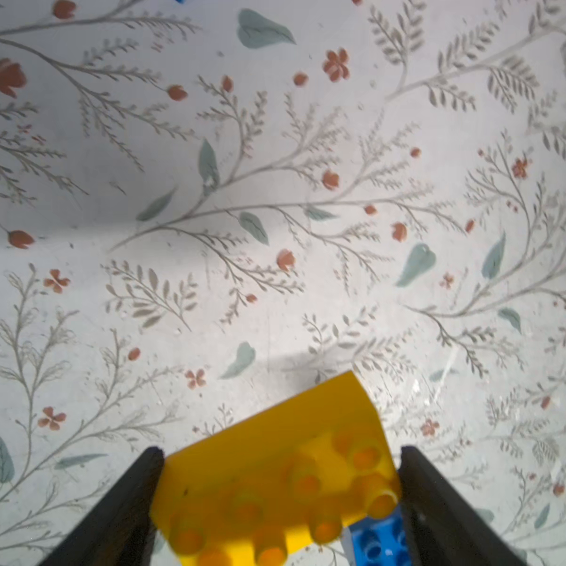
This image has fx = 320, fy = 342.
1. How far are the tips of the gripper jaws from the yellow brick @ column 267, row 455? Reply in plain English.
15 mm from the fingertips.
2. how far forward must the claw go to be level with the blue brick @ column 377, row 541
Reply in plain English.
15 mm ahead.
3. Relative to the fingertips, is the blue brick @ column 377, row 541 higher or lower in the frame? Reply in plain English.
The blue brick @ column 377, row 541 is lower in the frame.
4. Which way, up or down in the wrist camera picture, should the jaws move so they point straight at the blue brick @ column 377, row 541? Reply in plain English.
Shift down, then it points at the blue brick @ column 377, row 541.
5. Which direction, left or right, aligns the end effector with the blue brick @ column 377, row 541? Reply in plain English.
Right, no doubt.
